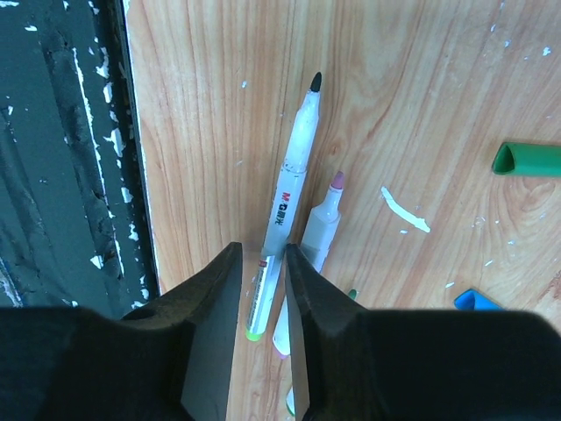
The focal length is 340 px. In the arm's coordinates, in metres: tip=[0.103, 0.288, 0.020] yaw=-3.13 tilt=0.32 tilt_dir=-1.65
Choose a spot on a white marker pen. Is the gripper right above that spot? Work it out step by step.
White marker pen: at (293, 170)
Where the gripper would land: (263, 248)
Offset right in the image ≈ 0.012 m
Offset up in the image ≈ 0.038 m
Image right, in the arm's axes = (cos(yaw), sin(yaw)) = (cos(-3.13), sin(-3.13)) = (-1.000, -0.012)
Image up, in the arm's axes = (-sin(yaw), cos(yaw)) = (0.012, -1.000)
Move = offset right × image right + offset up × image up = 0.012 × (-1.000, -0.012) + 0.038 × (0.012, -1.000) = (-0.012, -0.038) m
Goal = tip + move = (0.103, 0.288) + (-0.012, -0.038) = (0.091, 0.250) m
Distance to move = √((-0.012)² + (-0.038)²) = 0.040 m
Lined up (within 0.02 m)? 0.040 ≥ 0.02, so no
